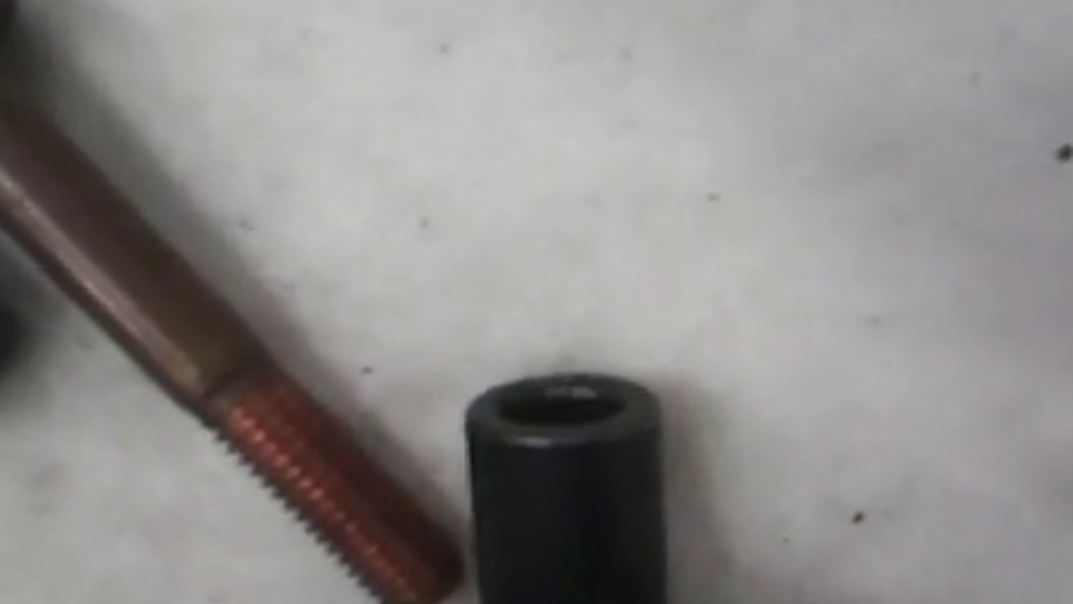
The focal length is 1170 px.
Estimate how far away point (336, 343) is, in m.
0.12
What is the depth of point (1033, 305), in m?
0.11
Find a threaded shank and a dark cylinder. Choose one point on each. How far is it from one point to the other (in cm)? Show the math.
Threaded shank: at (281, 430), depth: about 11.2 cm
Dark cylinder: at (561, 447), depth: about 10.2 cm
Gap in the image plane: about 2.7 cm
Depth gap = 11.2 - 10.2 = 1.0 cm
Total distance = sqrt(gap in the image plane^2 + depth gap^2) = sqrt(2.7^2 + 1.0^2) = 2.9 cm
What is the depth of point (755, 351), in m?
0.11
